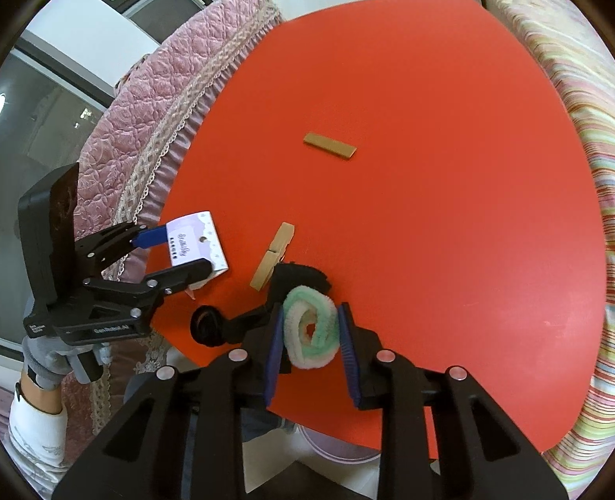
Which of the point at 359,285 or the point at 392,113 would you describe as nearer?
the point at 359,285

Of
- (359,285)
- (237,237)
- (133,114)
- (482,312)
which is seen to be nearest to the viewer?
(482,312)

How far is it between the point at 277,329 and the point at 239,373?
0.03 m

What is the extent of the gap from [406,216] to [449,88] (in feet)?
0.52

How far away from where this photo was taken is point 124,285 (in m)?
0.13

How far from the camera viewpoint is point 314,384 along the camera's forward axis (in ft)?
0.51

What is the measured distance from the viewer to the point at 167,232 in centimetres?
19.5

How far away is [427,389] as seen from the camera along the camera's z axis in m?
0.06

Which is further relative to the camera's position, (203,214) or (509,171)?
(203,214)

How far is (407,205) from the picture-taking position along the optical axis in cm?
16.4

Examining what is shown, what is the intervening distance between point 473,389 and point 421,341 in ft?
0.27

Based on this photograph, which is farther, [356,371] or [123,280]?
[123,280]

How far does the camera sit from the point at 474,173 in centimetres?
14.5

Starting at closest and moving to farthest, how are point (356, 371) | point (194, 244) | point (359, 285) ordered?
1. point (356, 371)
2. point (359, 285)
3. point (194, 244)

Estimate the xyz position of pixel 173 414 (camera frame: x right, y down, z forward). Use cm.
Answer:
(-4.1, 5.1, 5.3)

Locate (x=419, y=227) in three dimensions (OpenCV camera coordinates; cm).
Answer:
(7.8, -1.6, 15.6)

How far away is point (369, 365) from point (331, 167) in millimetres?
171

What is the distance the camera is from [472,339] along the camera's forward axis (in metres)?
0.12

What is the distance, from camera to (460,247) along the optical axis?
139 mm

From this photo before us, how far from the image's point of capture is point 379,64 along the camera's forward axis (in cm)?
22.1

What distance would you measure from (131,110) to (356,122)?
0.36 metres

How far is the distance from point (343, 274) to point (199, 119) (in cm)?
43.0

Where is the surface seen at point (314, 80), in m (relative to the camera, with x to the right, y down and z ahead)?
(0.009, -0.222, 0.260)
